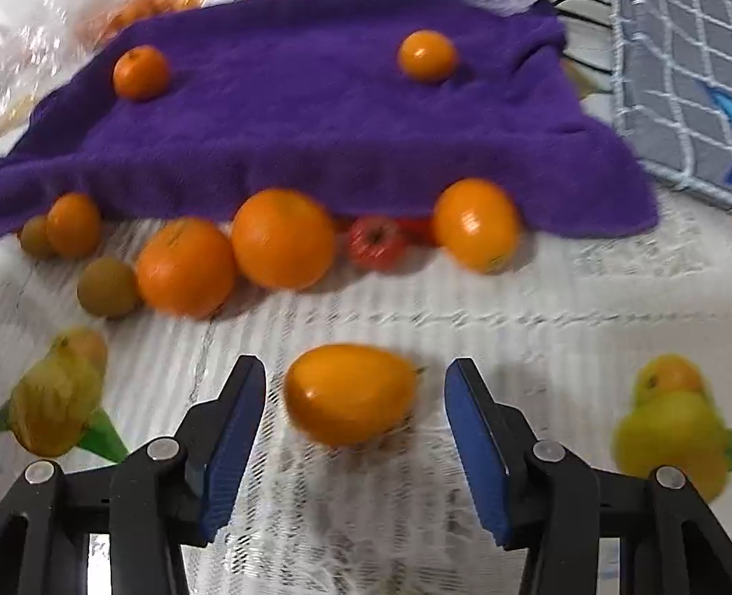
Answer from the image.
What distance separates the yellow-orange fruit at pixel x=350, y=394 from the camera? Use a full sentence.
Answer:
The distance from the camera to the yellow-orange fruit at pixel x=350, y=394 is 12.0 centimetres.
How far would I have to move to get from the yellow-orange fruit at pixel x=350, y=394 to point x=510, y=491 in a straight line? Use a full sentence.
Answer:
The actual distance between the yellow-orange fruit at pixel x=350, y=394 and point x=510, y=491 is close to 5.9 centimetres.
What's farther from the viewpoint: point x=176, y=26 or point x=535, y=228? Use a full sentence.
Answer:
Depth comparison of point x=176, y=26 and point x=535, y=228: the farther is point x=176, y=26.
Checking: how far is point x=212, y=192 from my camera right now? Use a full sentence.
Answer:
The range from the camera to point x=212, y=192 is 18.1 centimetres.
